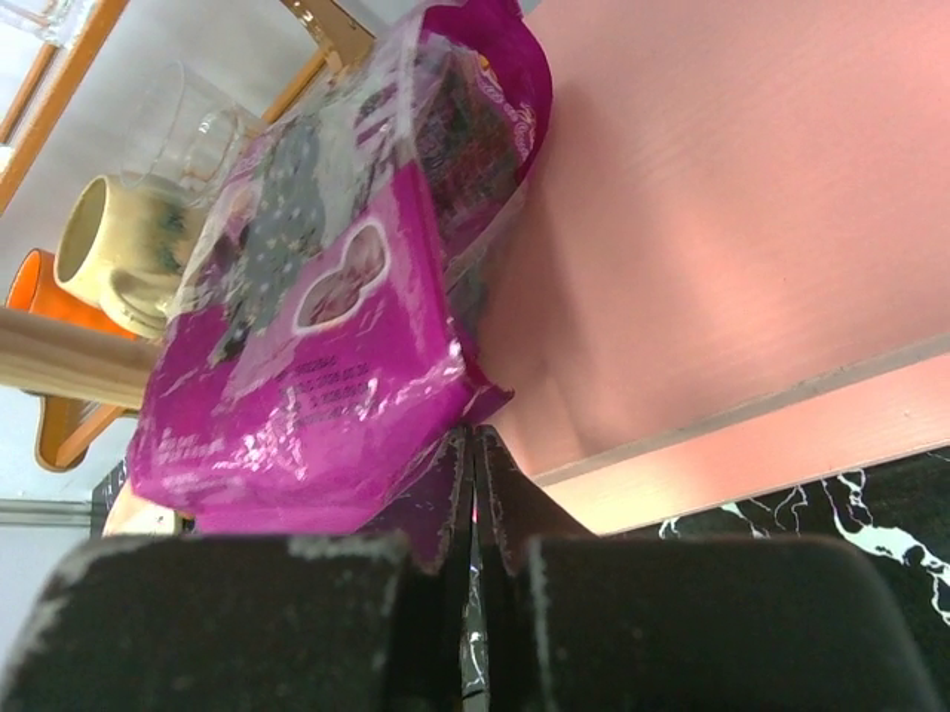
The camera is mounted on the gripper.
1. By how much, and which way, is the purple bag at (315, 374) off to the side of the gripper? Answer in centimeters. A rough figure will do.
4 centimeters left
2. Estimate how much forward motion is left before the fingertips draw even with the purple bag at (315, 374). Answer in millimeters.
8 millimeters
